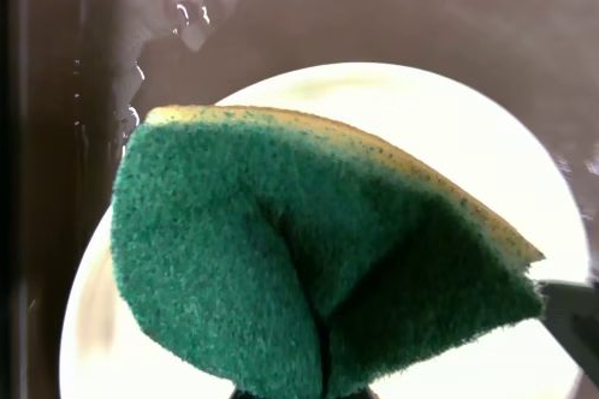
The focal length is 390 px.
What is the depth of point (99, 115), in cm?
12.1
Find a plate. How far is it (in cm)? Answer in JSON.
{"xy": [126, 376], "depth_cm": 13.3}
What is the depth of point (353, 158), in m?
0.065
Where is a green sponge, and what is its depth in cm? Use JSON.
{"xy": [316, 266], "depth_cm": 6.6}
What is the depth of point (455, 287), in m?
0.063
